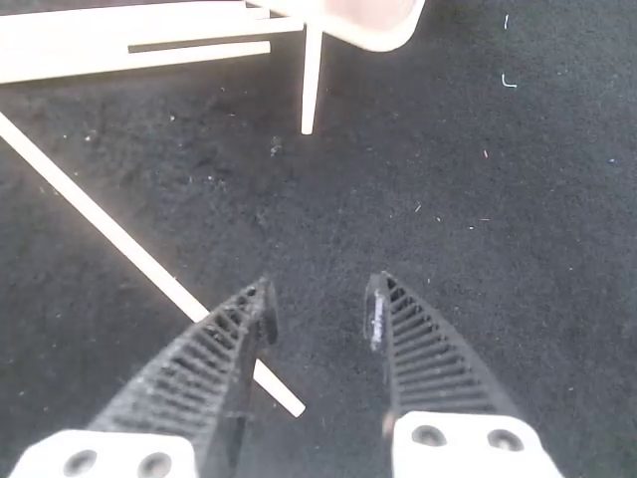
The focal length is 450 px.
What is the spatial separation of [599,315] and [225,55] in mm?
108

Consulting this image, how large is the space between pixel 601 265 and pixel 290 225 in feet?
0.249

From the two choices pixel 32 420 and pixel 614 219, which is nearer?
pixel 32 420

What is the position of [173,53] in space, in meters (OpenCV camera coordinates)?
(-0.033, -0.042, 0.107)

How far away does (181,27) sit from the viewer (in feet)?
0.354

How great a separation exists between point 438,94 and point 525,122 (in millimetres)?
24

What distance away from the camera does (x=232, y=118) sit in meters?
0.106

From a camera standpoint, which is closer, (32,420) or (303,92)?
(32,420)

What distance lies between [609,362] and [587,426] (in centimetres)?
1.6

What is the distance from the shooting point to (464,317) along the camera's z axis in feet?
0.331

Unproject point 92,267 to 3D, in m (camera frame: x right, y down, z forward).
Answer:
(-0.045, 0.007, 0.092)

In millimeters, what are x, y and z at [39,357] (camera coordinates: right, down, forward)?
(-52, 24, 86)

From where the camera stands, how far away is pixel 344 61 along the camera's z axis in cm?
11.5

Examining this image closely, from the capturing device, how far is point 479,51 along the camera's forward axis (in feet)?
0.400

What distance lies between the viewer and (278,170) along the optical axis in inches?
4.09

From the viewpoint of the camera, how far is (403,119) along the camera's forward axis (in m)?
0.113

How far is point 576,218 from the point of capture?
11.2 centimetres

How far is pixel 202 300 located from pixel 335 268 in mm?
29

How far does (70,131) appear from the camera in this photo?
0.100m
